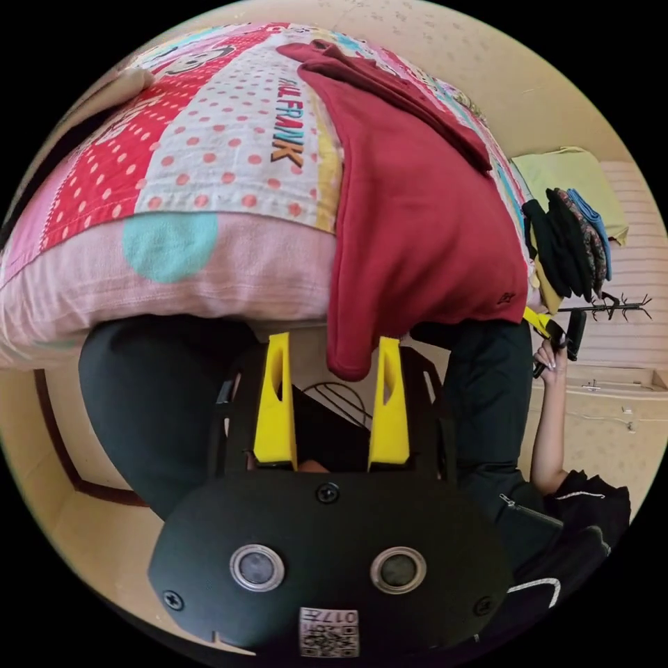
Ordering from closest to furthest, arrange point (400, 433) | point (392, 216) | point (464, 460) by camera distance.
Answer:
1. point (400, 433)
2. point (392, 216)
3. point (464, 460)

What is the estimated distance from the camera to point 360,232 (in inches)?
5.48

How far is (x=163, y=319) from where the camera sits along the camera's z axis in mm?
126

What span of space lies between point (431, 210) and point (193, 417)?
11.22 inches

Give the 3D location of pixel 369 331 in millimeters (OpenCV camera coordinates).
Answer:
(31, -11, 184)

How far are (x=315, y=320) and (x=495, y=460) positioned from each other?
0.46m

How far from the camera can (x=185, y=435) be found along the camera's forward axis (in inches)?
4.25

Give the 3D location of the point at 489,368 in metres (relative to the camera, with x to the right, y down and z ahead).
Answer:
(0.387, 0.065, 0.408)

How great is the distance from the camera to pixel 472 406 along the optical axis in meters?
0.39

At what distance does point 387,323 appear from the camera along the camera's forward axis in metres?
0.21

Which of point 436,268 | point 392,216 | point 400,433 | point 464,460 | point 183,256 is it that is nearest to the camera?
point 400,433

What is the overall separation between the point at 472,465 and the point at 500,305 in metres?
0.34

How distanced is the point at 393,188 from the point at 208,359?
0.742 ft

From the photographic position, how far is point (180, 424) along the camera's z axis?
109 mm

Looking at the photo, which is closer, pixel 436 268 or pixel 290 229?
pixel 290 229

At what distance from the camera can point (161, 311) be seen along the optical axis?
0.377ft

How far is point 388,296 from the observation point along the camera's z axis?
0.18 m

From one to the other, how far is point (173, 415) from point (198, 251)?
11.6 cm

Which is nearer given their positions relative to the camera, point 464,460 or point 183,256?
point 183,256

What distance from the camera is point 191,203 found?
0.277 ft

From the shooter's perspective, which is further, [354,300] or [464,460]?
[464,460]

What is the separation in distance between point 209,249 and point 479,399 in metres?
0.55

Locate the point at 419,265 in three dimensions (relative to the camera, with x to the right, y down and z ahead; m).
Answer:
(0.080, -0.074, 0.172)
